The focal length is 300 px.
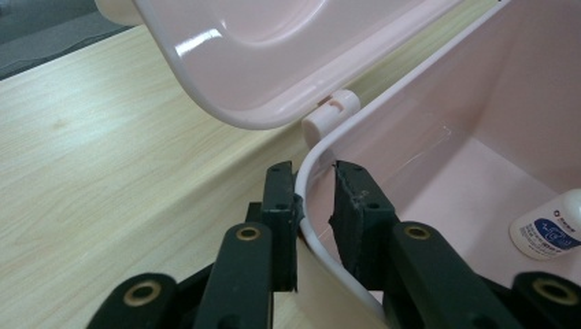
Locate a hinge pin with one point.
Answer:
[332,113]

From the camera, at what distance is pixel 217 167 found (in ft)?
0.761

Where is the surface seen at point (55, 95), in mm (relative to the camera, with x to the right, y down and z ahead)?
(-210, -62, 263)

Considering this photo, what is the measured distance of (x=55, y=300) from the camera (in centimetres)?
17.7

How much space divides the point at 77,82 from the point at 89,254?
0.557 ft

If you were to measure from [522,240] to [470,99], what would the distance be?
11.0 cm

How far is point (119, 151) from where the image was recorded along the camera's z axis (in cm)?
23.5

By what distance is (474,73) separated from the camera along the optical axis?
0.694 feet

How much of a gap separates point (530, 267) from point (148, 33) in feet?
1.301

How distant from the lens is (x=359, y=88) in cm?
28.9

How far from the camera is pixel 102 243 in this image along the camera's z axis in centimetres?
19.6

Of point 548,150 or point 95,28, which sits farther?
point 95,28

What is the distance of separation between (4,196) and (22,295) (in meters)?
0.077

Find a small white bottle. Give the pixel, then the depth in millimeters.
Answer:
(548,228), 178 millimeters

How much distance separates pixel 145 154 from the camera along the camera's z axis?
0.771 ft

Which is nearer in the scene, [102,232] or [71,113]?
[102,232]

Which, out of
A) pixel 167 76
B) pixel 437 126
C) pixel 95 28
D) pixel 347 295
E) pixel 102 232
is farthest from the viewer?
pixel 95 28

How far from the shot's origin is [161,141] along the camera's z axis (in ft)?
0.795

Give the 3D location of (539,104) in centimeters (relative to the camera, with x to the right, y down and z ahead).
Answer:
(17.4, -4.2, 20.6)
